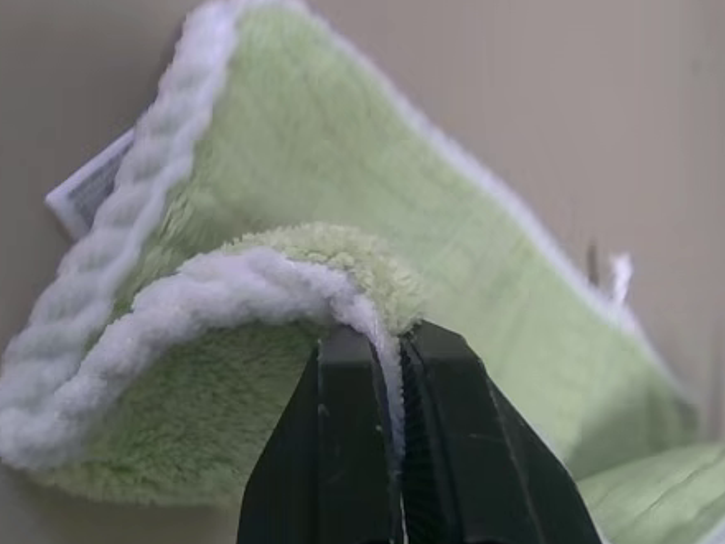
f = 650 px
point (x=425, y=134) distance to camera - 16 cm
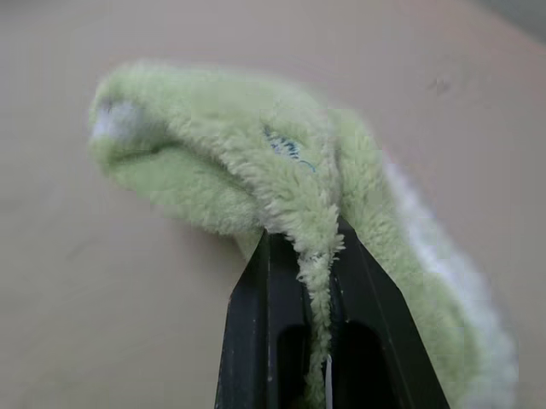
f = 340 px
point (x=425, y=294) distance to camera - 10 cm
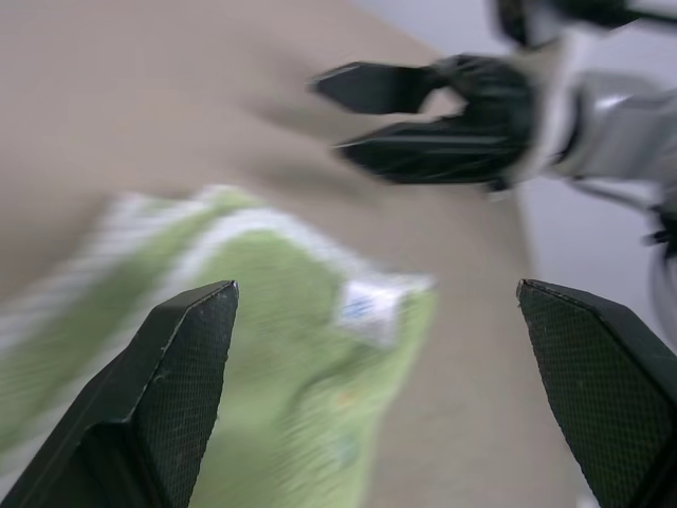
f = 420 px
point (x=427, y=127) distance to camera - 18 cm
